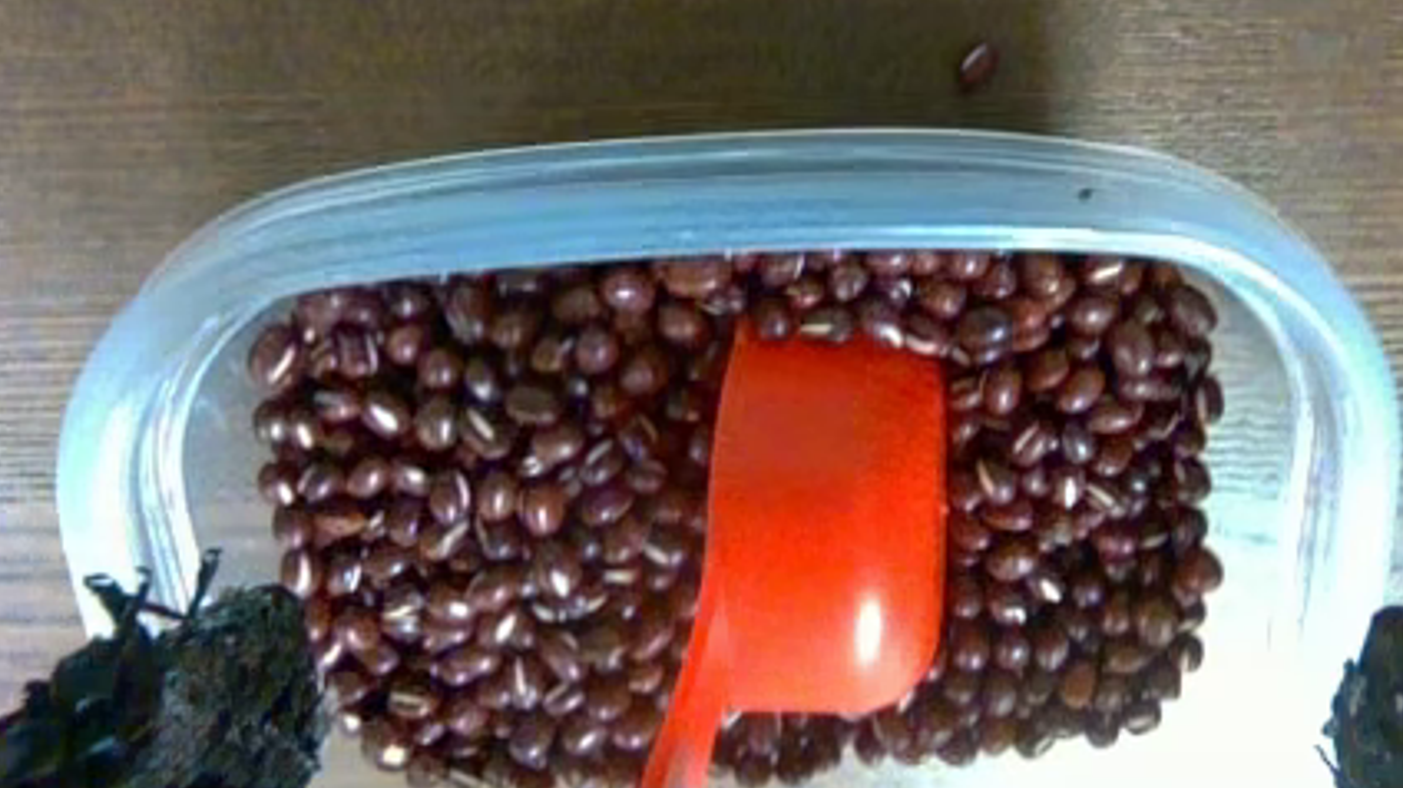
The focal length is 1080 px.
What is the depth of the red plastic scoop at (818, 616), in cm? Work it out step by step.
Physical span ≈ 3.2 cm
Opposite edges: (704, 590), (933, 642)
Apparent span = √((933 − 704)² + (642 − 590)²) = 235 px
Depth = focal length × physical span ÷ apparent span = 1080 × 3.2 ÷ 235 = 14.7 cm
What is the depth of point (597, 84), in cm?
18.4
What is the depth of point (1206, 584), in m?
0.159
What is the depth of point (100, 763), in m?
0.068
